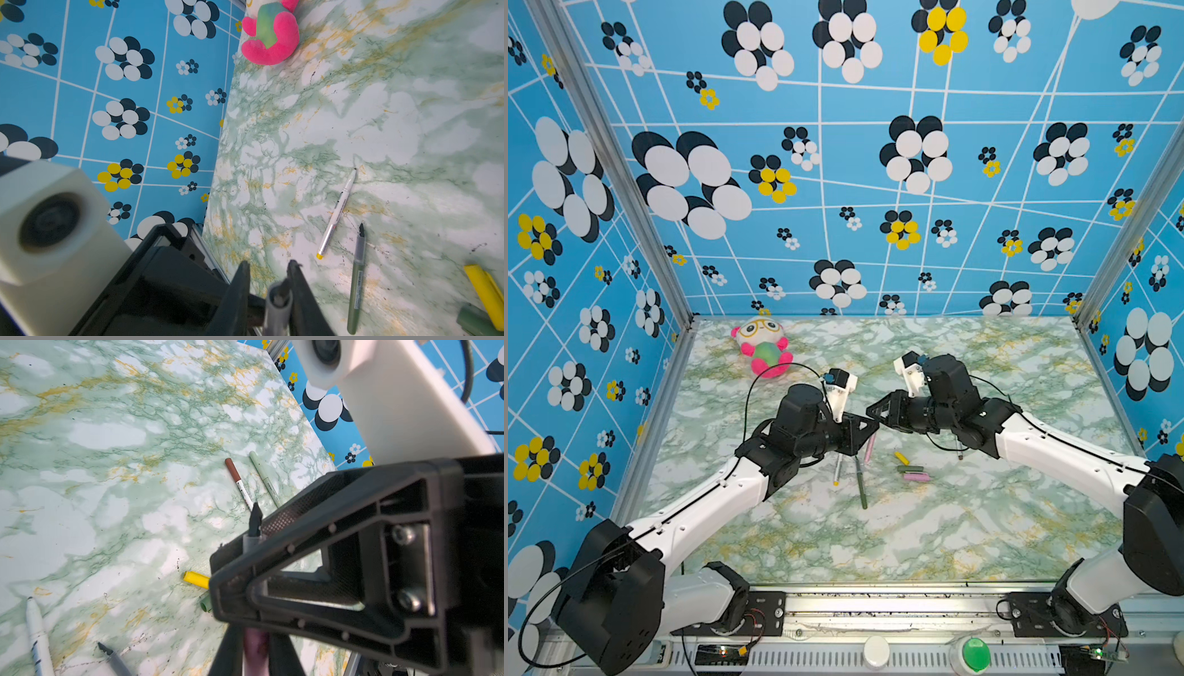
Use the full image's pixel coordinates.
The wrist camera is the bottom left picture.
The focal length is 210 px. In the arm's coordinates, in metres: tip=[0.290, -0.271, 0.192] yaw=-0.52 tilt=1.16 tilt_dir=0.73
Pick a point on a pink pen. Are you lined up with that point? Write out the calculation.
Pink pen: at (256, 665)
Going straight down, the gripper lands at: (252, 622)
Error right in the image ≈ -0.002 m
Error up in the image ≈ -0.014 m
Image right, in the arm's axes = (cos(yaw), sin(yaw)) = (cos(-0.52), sin(-0.52)) = (0.868, -0.497)
Image up, in the arm's axes = (-sin(yaw), cos(yaw)) = (0.497, 0.868)
Move = error right × image right + error up × image up = -0.002 × (0.868, -0.497) + (-0.014) × (0.497, 0.868) = (-0.009, -0.011) m
New position = tip + move = (0.290, -0.271) + (-0.009, -0.011) = (0.281, -0.282) m
Length of the move = √((-0.009)² + (-0.011)²) = 0.014 m
Lined up (within 0.02 m)? 0.014 < 0.02, so yes
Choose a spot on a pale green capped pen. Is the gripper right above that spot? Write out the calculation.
Pale green capped pen: at (263, 478)
Going straight down, the gripper lands at: (252, 622)
Error right in the image ≈ 0.141 m
Error up in the image ≈ 0.250 m
Image right, in the arm's axes = (cos(yaw), sin(yaw)) = (cos(-0.52), sin(-0.52)) = (0.868, -0.497)
Image up, in the arm's axes = (-sin(yaw), cos(yaw)) = (0.497, 0.868)
Move = error right × image right + error up × image up = 0.141 × (0.868, -0.497) + 0.250 × (0.497, 0.868) = (0.247, 0.147) m
New position = tip + move = (0.290, -0.271) + (0.247, 0.147) = (0.537, -0.124) m
Length of the move = √(0.247² + 0.147²) = 0.287 m
Lined up (within 0.02 m)? 0.287 ≥ 0.02, so no
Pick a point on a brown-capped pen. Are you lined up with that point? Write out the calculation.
Brown-capped pen: at (238, 484)
Going straight down, the gripper lands at: (252, 622)
Error right in the image ≈ 0.088 m (as if seen from straight overhead; perspective puts the point's pixel left of the landing spot)
Error up in the image ≈ 0.213 m
Image right, in the arm's axes = (cos(yaw), sin(yaw)) = (cos(-0.52), sin(-0.52)) = (0.868, -0.497)
Image up, in the arm's axes = (-sin(yaw), cos(yaw)) = (0.497, 0.868)
Move = error right × image right + error up × image up = 0.088 × (0.868, -0.497) + 0.213 × (0.497, 0.868) = (0.182, 0.141) m
New position = tip + move = (0.290, -0.271) + (0.182, 0.141) = (0.472, -0.130) m
Length of the move = √(0.182² + 0.141²) = 0.230 m
Lined up (within 0.02 m)? 0.230 ≥ 0.02, so no
